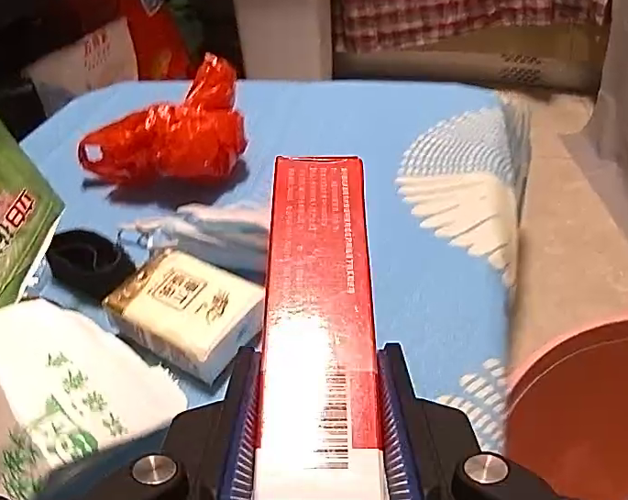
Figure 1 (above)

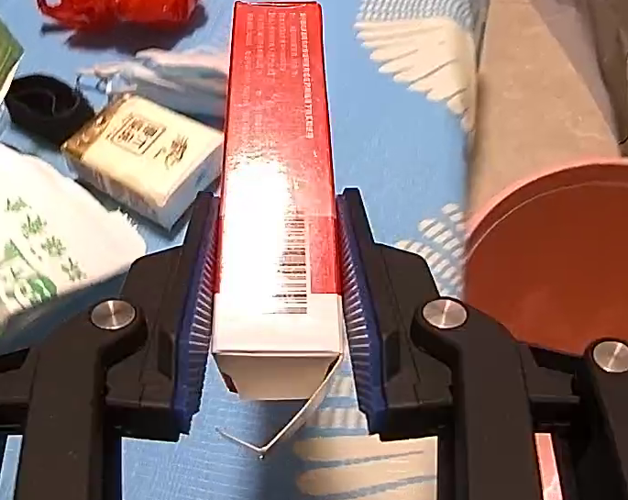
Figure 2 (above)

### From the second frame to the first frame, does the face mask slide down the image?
yes

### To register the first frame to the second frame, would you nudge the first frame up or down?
up

